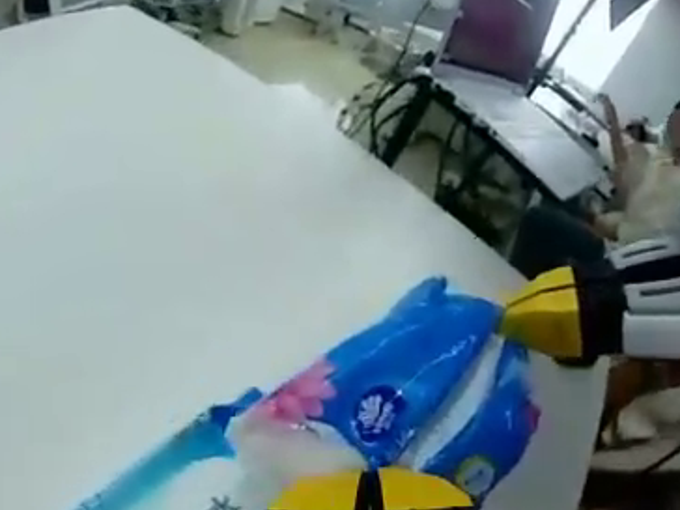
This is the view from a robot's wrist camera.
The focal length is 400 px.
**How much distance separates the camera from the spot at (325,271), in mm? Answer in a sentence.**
The spot at (325,271) is at a depth of 328 mm.

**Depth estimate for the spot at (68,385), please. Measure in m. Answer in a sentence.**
The distance from the camera to the spot at (68,385) is 0.188 m.

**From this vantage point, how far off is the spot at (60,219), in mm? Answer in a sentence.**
Measured from the camera, the spot at (60,219) is 267 mm away.

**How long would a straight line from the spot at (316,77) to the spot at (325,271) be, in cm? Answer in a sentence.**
Between the spot at (316,77) and the spot at (325,271), the distance is 273.0 cm.

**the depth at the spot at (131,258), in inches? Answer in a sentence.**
The distance between the lens and the spot at (131,258) is 10.6 in.

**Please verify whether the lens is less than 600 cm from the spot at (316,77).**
yep

